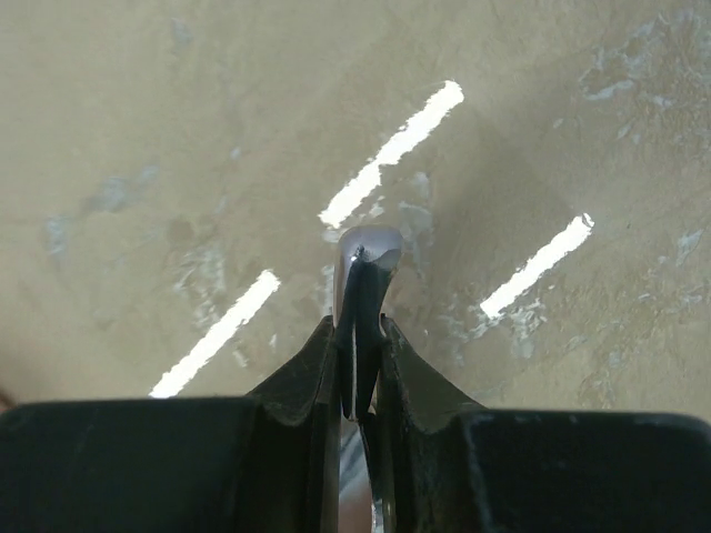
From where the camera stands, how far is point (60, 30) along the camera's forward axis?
18.2 centimetres

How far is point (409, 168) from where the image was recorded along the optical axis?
178 millimetres

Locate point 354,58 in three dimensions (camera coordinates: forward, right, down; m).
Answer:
(0.172, -0.004, -0.085)

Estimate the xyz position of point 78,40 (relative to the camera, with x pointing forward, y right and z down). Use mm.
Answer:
(182, -120, -98)

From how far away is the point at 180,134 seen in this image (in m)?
0.18

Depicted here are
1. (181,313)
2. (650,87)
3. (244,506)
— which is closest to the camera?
(244,506)

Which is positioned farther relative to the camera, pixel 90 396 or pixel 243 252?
pixel 90 396

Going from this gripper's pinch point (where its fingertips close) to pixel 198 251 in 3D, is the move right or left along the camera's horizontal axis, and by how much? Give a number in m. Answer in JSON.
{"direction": "left", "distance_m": 0.073}

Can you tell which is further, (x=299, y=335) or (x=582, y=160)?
(x=299, y=335)

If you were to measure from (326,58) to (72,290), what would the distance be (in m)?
0.16

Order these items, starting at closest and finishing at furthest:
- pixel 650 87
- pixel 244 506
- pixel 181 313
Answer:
1. pixel 244 506
2. pixel 650 87
3. pixel 181 313

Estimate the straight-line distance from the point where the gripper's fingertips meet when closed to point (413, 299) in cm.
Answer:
4.6

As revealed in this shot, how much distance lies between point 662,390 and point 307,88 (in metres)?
0.20

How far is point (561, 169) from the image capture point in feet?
0.56

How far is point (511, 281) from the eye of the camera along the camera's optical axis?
7.20 inches

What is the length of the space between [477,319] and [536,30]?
0.12 metres

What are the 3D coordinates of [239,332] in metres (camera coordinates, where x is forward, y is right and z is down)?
(0.201, -0.057, 0.027)

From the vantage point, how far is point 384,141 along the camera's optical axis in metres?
0.18

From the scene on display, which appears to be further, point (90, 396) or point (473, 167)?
point (90, 396)

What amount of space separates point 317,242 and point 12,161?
14.4 centimetres

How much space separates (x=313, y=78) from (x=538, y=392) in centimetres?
16.4

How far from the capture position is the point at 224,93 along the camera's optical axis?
18.0 cm

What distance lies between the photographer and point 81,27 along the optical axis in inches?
7.11

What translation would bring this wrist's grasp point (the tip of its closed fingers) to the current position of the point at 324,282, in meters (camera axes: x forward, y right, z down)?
(0.042, -0.016, -0.014)

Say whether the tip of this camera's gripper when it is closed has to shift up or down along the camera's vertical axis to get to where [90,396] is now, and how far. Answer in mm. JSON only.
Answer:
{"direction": "down", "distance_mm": 44}

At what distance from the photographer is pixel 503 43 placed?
0.17 meters

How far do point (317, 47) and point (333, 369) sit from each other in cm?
13.2
